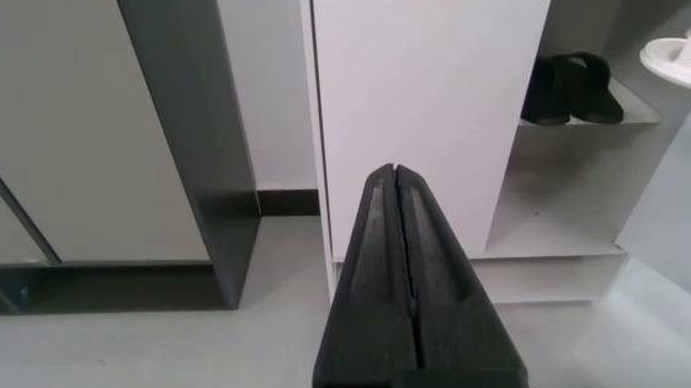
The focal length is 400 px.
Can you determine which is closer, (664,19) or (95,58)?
(95,58)

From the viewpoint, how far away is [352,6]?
1.298ft

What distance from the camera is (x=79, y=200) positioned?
55.0cm

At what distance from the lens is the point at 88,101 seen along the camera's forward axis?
459mm

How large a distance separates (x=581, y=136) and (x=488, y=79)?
1.281ft

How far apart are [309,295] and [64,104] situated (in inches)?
18.05

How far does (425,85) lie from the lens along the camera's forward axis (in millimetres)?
444

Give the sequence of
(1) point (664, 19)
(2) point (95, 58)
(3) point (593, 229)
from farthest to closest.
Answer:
(3) point (593, 229)
(1) point (664, 19)
(2) point (95, 58)

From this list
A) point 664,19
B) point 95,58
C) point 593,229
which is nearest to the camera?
point 95,58

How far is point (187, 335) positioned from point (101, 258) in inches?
7.15

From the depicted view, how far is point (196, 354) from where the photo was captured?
0.654 metres

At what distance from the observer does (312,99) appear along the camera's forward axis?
45.6cm

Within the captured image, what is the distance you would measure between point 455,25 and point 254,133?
18.53 inches

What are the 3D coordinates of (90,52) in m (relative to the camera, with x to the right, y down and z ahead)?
(-0.259, -0.144, 0.425)

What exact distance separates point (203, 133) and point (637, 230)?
631 mm

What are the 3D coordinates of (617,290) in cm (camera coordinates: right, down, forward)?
(48.1, 17.0, 70.5)

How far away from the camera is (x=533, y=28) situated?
0.406 metres

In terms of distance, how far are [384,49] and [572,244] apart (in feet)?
1.444

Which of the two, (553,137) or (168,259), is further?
(553,137)

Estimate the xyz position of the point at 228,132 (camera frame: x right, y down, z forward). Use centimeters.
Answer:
(-19.2, -10.1, 67.8)

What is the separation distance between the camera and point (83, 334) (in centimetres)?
68.8

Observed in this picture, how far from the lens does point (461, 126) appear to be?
476mm

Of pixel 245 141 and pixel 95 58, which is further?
pixel 245 141
